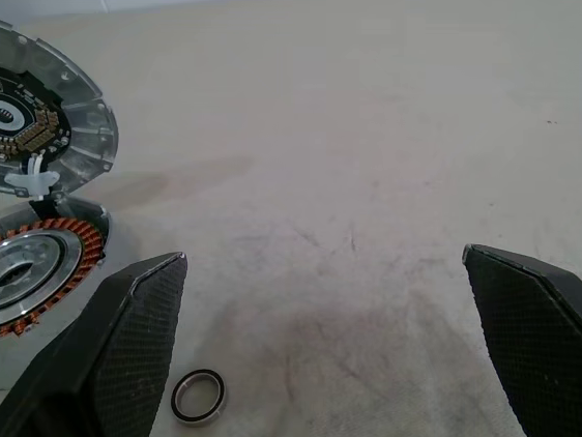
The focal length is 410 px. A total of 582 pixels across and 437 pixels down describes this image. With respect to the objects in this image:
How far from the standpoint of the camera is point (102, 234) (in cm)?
18.3

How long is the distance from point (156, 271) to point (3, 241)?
0.15 metres

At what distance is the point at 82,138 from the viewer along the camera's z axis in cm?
18.0

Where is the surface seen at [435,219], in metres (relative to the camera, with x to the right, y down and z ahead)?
(0.067, 0.000, 0.190)

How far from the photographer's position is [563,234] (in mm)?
172

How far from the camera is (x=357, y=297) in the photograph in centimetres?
16.2

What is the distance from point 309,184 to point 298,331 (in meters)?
0.10

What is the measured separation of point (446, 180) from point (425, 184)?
0.037ft

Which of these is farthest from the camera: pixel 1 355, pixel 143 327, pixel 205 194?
pixel 205 194

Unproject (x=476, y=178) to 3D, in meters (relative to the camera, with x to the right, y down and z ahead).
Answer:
(0.095, -0.020, 0.208)

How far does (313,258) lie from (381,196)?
5.3 centimetres

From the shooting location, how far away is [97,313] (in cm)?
6.8

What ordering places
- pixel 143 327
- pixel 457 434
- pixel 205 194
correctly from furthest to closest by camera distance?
pixel 205 194
pixel 457 434
pixel 143 327

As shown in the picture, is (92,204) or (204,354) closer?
(204,354)

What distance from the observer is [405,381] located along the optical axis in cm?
13.3

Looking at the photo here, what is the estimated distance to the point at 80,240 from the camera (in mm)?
183

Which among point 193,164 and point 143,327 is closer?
point 143,327

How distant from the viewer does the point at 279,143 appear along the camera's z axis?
265 mm

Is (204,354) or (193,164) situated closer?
(204,354)

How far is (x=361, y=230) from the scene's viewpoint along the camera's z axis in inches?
7.53

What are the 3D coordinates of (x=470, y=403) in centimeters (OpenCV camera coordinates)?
(5.6, 5.8, 12.5)

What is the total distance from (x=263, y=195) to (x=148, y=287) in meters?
0.15

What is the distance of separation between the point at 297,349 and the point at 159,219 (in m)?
0.12
